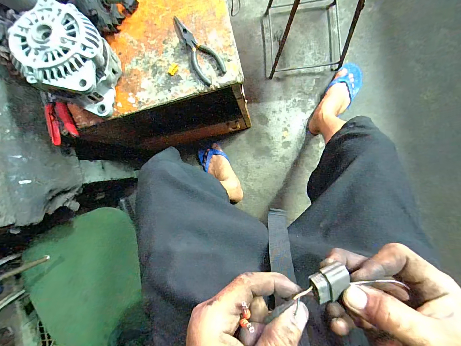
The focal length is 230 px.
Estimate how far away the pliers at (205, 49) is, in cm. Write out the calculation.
Edges: (174, 16), (221, 75)
True span across the view ≈ 14.6 cm
Span in the image = √((221 − 174)² + (75 − 16)²) = 75 px
Depth = focal length × true span / span in the image = 230 × 14.6 / 75 = 44.8 cm
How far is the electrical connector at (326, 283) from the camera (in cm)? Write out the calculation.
Edges: (313, 288), (349, 273)
True span across the view ≈ 3.1 cm
Span in the image = √((349 − 313)² + (288 − 273)²) = 39 px
Depth = focal length × true span / span in the image = 230 × 3.1 / 39 = 18.3 cm
